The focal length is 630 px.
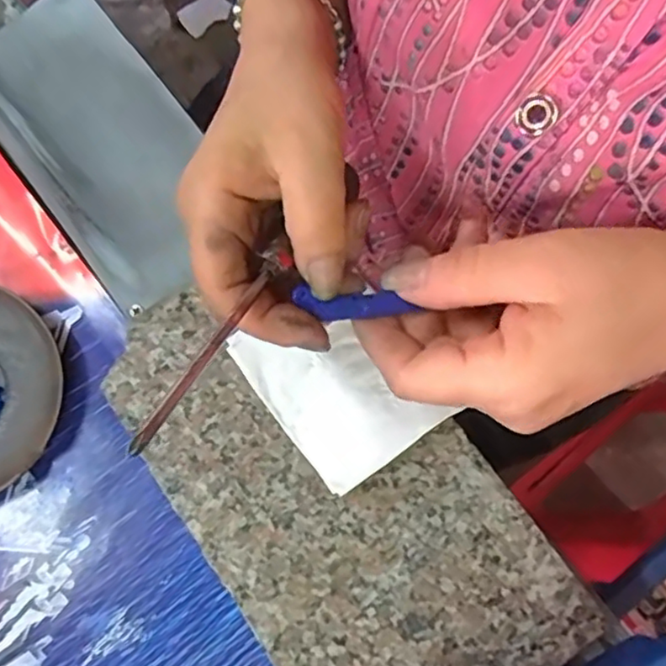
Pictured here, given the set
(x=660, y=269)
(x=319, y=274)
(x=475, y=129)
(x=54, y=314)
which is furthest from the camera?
(x=54, y=314)

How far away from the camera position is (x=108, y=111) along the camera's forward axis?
1.193 feet

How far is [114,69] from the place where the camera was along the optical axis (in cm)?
37.0

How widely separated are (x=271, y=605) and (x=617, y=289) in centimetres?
19.2

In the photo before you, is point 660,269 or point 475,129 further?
point 475,129

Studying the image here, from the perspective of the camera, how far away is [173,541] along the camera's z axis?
0.997 ft

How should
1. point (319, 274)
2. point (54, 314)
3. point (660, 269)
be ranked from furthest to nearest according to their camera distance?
1. point (54, 314)
2. point (319, 274)
3. point (660, 269)

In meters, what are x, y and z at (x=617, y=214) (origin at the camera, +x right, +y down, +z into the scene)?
(0.109, -0.045, 0.259)

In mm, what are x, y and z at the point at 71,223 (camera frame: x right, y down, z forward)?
(-144, -60, 341)

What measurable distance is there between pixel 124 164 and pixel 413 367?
221 millimetres

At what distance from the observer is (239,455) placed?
0.969 ft

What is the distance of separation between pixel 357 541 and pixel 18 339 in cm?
19.9

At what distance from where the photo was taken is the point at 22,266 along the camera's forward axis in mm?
337

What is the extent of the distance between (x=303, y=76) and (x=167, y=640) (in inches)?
10.19

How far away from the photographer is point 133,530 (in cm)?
30.4

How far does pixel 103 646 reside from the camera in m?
0.289

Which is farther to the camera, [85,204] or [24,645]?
[85,204]

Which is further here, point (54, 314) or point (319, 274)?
point (54, 314)

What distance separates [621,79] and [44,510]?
0.310m

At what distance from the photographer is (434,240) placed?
0.344 metres

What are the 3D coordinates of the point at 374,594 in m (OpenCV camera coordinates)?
(0.019, 0.119, 0.282)

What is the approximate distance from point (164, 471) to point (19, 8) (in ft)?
0.967

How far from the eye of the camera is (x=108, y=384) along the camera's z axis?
0.299 meters
